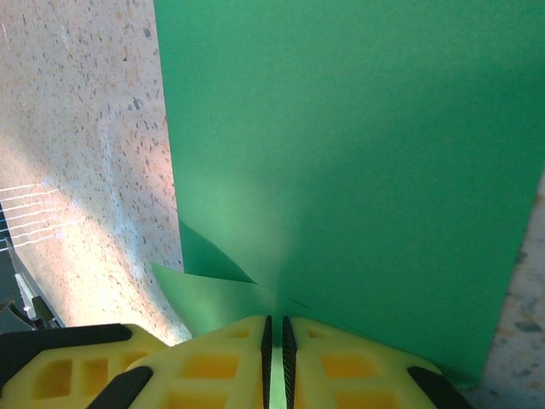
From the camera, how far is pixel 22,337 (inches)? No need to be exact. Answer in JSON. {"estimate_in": 4}
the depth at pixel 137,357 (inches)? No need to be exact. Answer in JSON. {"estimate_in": 4}
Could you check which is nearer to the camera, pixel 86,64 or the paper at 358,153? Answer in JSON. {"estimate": "paper at 358,153"}
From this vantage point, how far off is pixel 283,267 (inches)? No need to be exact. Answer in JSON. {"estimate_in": 4}
